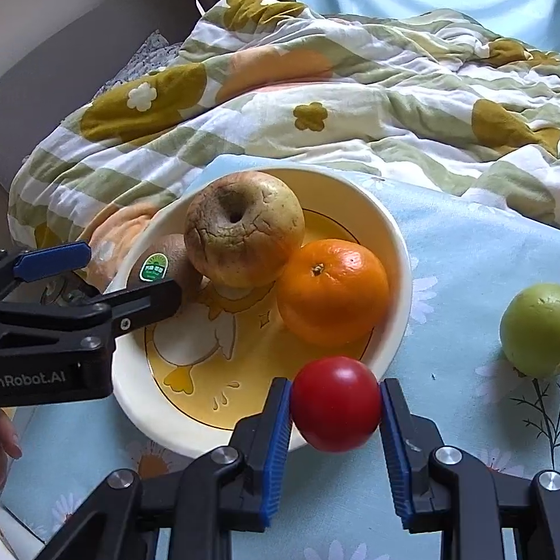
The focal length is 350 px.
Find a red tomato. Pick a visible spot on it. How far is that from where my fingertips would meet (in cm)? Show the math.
Where the fingertips would meet: pixel (335, 399), depth ≈ 12.9 cm
Red tomato: pixel (336, 403), depth ≈ 10.3 cm
Forward = object depth - fingertip depth = 10.3 - 12.9 = -2.6 cm
Right of the fingertips ≈ 0.0 cm
Down from the fingertips ≈ -0.6 cm
Total distance = √(forward² + right² + down²) = √((-2.6)² + 0.0² + (-0.6)²) = 2.7 cm
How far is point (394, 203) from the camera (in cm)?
25.1
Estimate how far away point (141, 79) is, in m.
0.626
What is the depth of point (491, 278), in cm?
21.0
